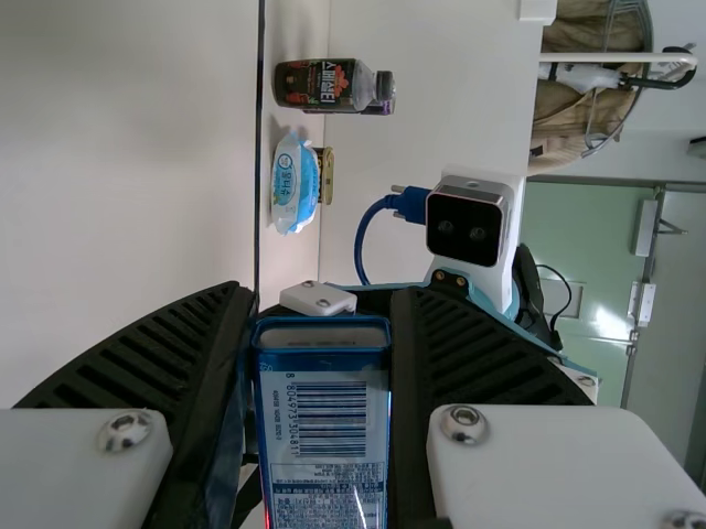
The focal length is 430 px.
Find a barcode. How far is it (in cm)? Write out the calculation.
Location: (332, 413)
Opposite edges: (299, 420), (366, 419)
Size in the image = √((366 − 299)² + (420 − 419)²) = 67 px
Physical size ≈ 1.7 cm
Distance from the camera = focal length × physical size ÷ size in the image = 430 × 1.7 ÷ 67 = 10.9 cm
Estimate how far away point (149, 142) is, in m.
0.374
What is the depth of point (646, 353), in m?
2.567
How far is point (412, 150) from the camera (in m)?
0.826
